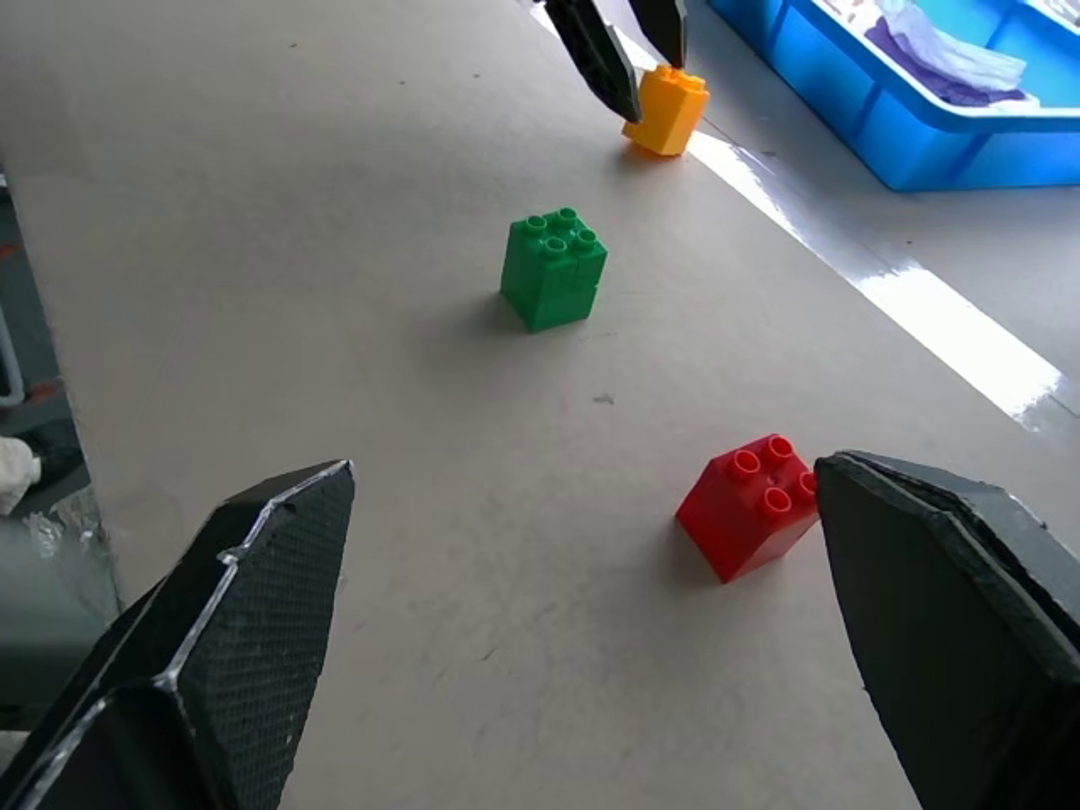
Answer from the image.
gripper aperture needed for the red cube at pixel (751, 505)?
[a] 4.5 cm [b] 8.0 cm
a
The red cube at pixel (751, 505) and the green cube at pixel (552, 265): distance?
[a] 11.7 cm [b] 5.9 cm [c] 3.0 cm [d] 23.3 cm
a
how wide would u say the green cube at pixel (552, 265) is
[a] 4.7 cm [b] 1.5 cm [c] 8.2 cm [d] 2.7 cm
a
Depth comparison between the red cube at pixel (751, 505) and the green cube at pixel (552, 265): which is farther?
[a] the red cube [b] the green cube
b
